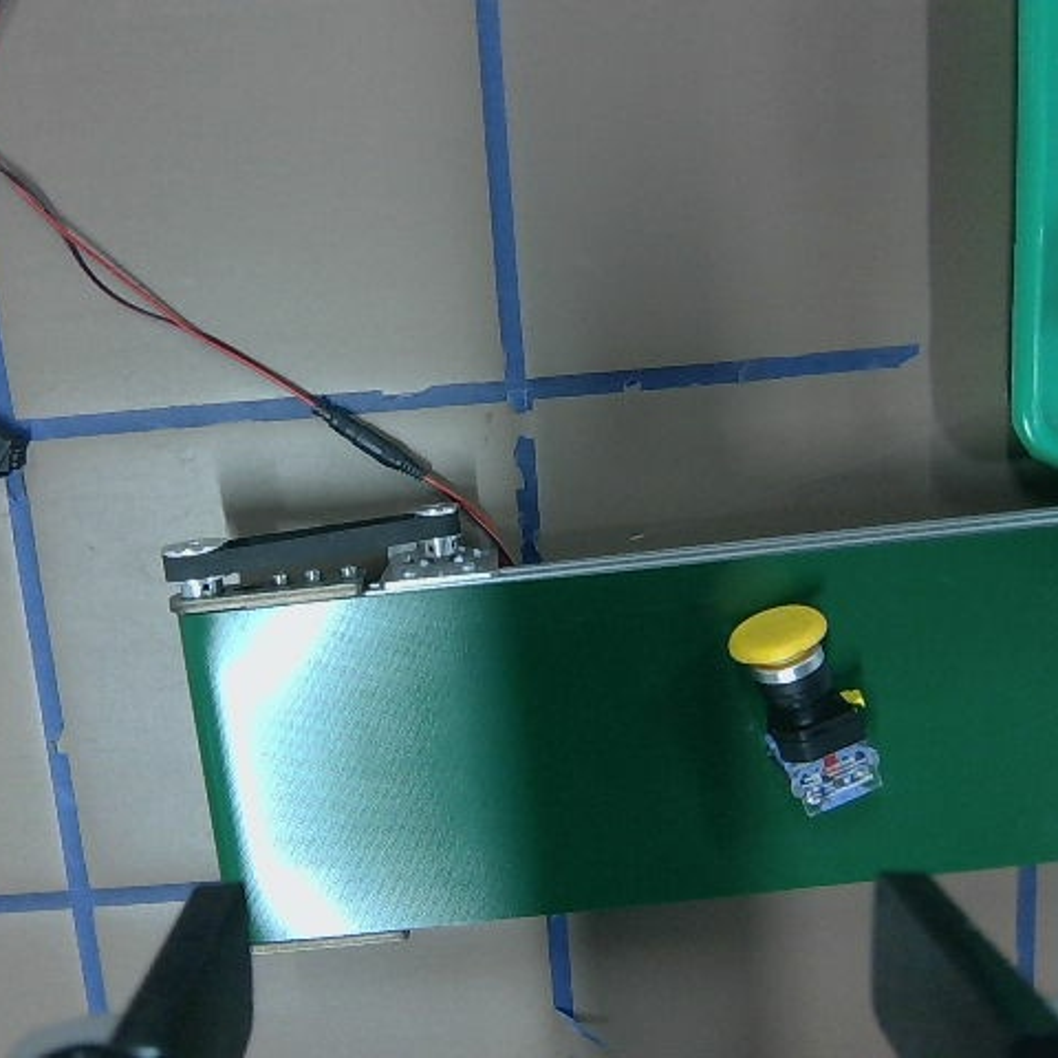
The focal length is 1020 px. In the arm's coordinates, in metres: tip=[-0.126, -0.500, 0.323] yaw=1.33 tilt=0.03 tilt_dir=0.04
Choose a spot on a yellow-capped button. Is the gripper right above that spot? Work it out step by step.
Yellow-capped button: pixel (772, 638)
Where the gripper would land: (503, 585)
Gap right in the picture ≈ 0.107 m
Gap up in the picture ≈ -0.022 m
Picture right, in the arm's axes = (cos(yaw), sin(yaw)) = (cos(1.33), sin(1.33)) = (0.238, 0.971)
Picture up, in the arm's axes = (-sin(yaw), cos(yaw)) = (-0.971, 0.238)
Move = gap right * picture right + gap up * picture up = 0.107 * (0.238, 0.971) + (-0.022) * (-0.971, 0.238) = (0.047, 0.099) m
New position = tip + move = (-0.126, -0.500) + (0.047, 0.099) = (-0.079, -0.401) m
Distance to move = sqrt(0.047^2 + 0.099^2) = 0.110 m
Lined up (within 0.02 m)? 0.110 >= 0.02, so no
